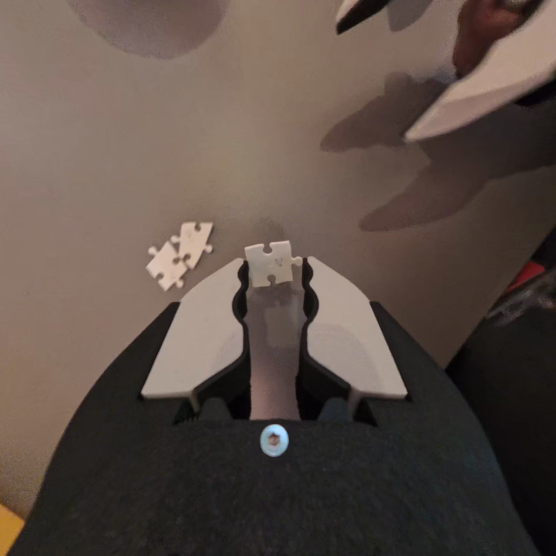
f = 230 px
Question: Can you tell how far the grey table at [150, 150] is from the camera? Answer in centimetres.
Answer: around 19.1 cm

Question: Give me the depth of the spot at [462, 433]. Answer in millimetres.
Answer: around 54 mm

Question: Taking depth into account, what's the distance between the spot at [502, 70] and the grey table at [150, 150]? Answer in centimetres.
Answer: around 22.1 cm

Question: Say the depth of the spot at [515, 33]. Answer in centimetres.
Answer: around 9.7 cm

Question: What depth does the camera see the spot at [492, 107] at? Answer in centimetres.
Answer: around 10.9 cm

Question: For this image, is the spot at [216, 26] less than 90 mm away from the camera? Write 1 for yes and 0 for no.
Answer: 0

